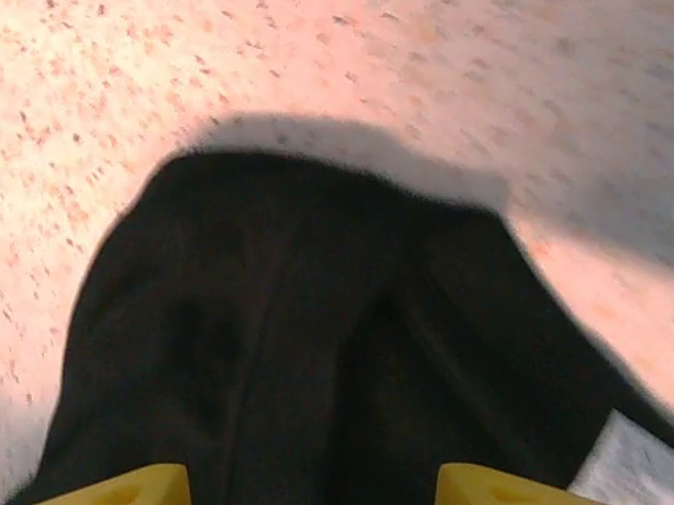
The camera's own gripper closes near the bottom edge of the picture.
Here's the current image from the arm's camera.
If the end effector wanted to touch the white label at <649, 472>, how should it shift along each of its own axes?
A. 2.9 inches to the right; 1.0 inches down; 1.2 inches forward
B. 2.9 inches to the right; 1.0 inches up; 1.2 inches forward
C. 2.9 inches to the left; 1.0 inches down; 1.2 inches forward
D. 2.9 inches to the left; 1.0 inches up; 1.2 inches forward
A
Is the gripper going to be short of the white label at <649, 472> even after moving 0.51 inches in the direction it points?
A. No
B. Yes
B
